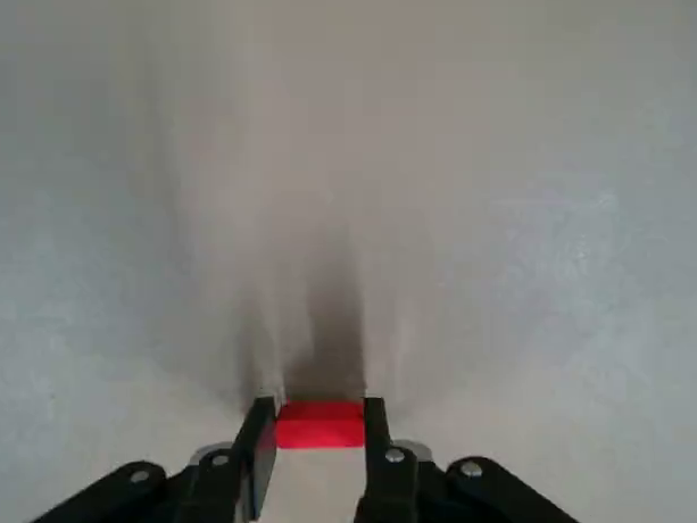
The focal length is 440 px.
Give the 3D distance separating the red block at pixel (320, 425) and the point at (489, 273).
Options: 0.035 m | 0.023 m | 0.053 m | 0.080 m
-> 0.080 m
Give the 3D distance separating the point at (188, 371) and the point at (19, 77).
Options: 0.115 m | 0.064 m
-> 0.115 m
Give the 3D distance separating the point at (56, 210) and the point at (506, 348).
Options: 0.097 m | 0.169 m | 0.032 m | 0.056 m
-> 0.169 m
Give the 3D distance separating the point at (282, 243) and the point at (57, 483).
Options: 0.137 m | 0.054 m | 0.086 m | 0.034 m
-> 0.137 m
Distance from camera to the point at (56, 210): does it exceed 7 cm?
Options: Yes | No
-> Yes
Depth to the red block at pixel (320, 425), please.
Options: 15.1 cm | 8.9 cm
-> 15.1 cm
